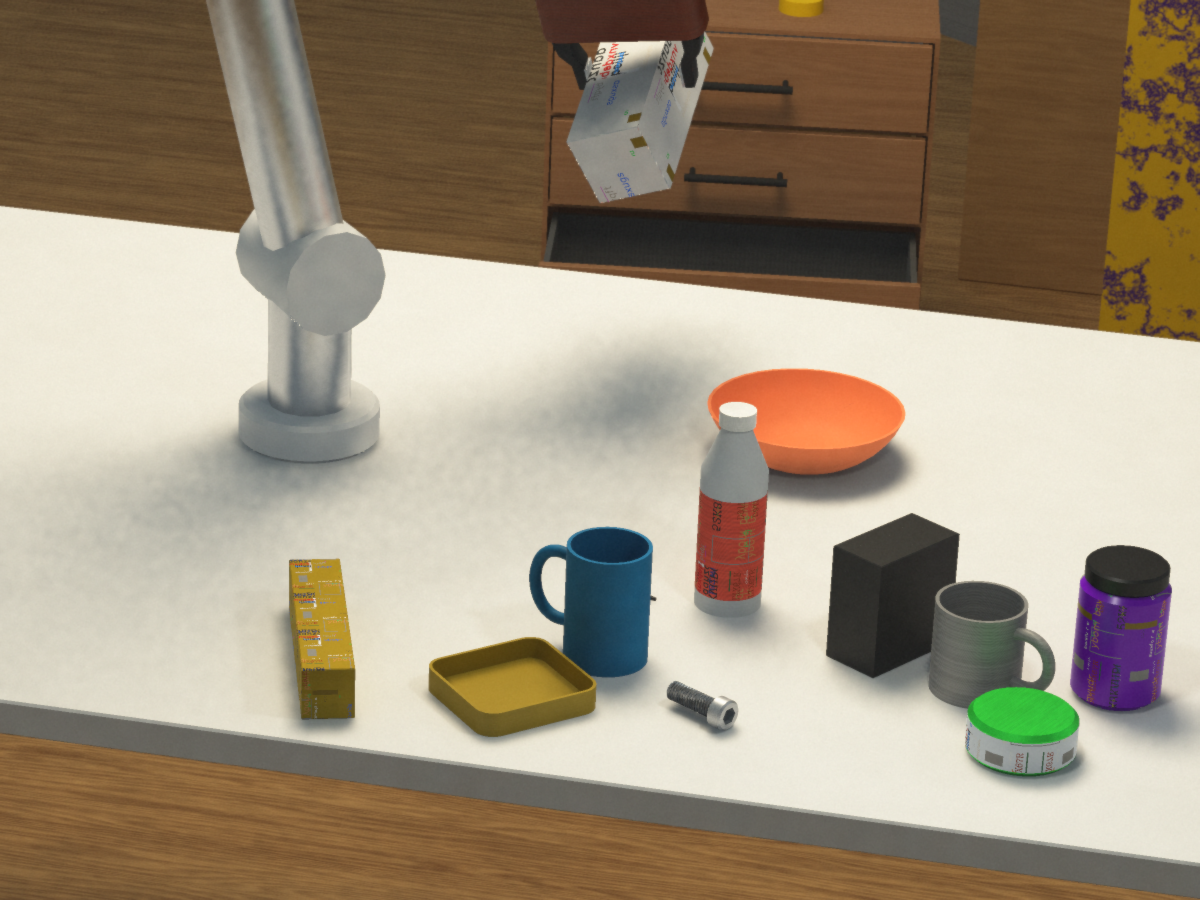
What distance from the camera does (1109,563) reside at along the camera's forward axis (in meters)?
3.01

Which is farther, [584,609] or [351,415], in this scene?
[351,415]

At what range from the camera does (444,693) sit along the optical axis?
9.823 feet

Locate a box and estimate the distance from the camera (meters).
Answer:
(634, 117), 3.388 meters

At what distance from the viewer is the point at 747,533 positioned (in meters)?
3.12

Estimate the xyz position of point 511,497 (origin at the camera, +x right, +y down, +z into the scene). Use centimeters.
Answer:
(-7.6, 4.1, 334.2)

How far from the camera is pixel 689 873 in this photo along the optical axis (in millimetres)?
4375

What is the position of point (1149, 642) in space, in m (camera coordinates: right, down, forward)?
(0.425, 0.149, 3.003)

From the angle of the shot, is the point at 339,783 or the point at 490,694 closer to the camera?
the point at 490,694

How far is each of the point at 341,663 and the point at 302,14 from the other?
13.952 feet

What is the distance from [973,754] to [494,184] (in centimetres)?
348.5

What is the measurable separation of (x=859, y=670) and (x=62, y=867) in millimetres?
1527

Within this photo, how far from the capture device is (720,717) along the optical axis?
9.727 feet

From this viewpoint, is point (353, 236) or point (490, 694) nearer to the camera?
point (490, 694)

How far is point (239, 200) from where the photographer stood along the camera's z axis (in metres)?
6.23

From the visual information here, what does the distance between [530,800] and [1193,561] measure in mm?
681

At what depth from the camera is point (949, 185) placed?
21.026ft

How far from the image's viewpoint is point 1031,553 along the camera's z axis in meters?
3.28
